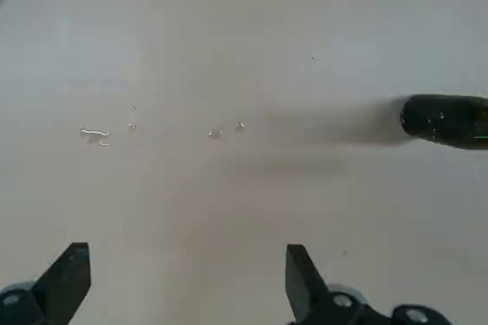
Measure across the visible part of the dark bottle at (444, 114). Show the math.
Physical size: about 8.1 cm
Edge pixels: (443, 143), (445, 96)
Size in the image = sqrt((445 - 443)^2 + (143 - 96)^2) = 47 px
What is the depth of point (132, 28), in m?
0.60
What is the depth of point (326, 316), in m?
0.09
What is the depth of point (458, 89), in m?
0.65
